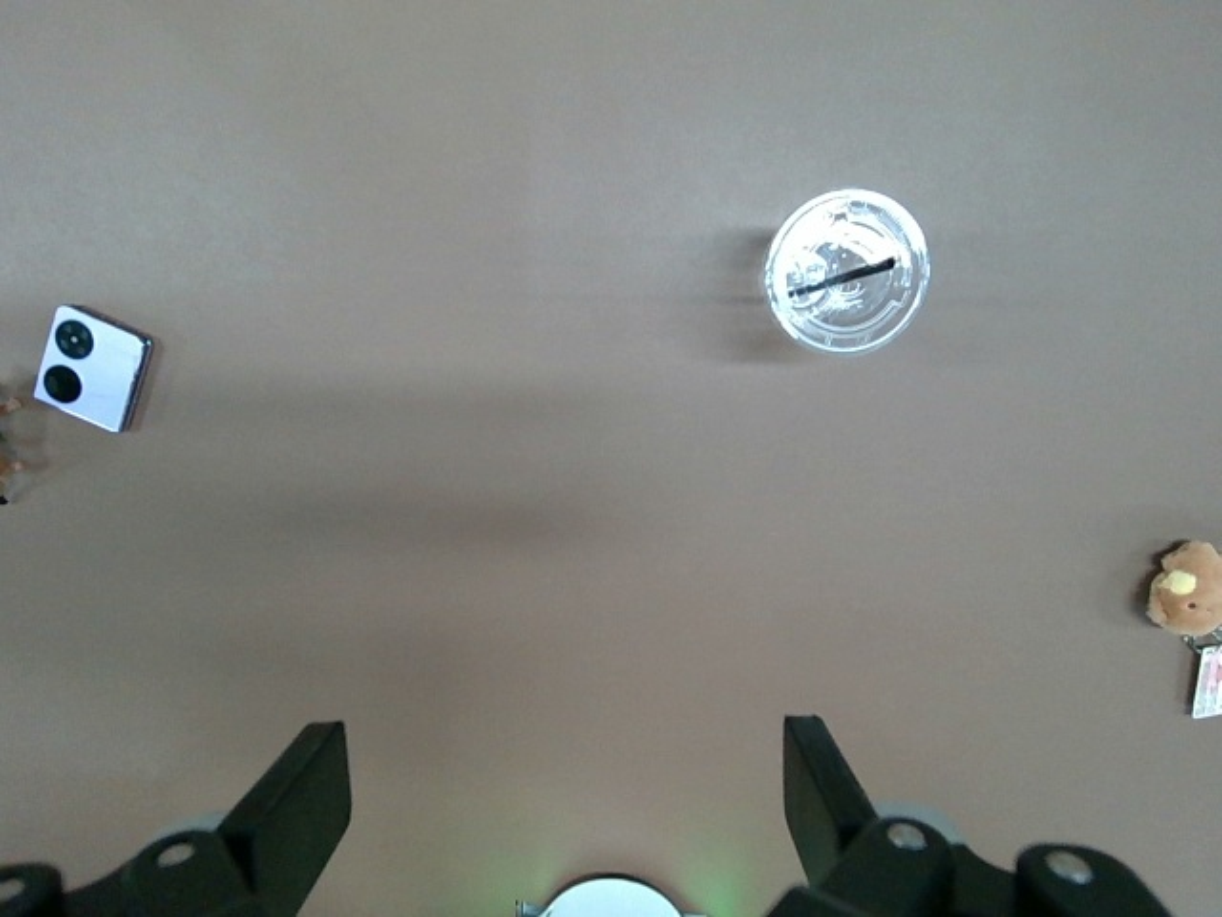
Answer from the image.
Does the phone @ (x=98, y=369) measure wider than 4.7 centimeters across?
Yes
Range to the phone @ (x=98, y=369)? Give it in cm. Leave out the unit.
59.8
